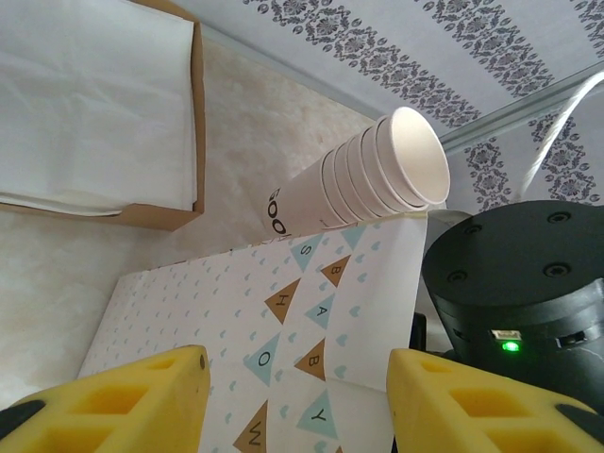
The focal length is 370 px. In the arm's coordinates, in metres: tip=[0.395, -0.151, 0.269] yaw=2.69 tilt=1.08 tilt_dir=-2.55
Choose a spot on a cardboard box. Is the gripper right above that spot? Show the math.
Cardboard box: pixel (195, 113)
Where the gripper would land: (58, 378)
Gap right in the picture ≈ 0.051 m
Gap up in the picture ≈ 0.235 m
Picture right, in the arm's axes = (cos(yaw), sin(yaw)) = (cos(2.69), sin(2.69)) = (-0.900, 0.436)
Picture up, in the arm's axes = (-sin(yaw), cos(yaw)) = (-0.436, -0.900)
Move = gap right * picture right + gap up * picture up = 0.051 * (-0.900, 0.436) + 0.235 * (-0.436, -0.900) = (-0.148, -0.189) m
Goal = tip + move = (0.395, -0.151) + (-0.148, -0.189) = (0.247, -0.340) m
Length of the move = sqrt((-0.148)^2 + (-0.189)^2) = 0.240 m
Lined up (within 0.02 m)? 0.240 >= 0.02, so no
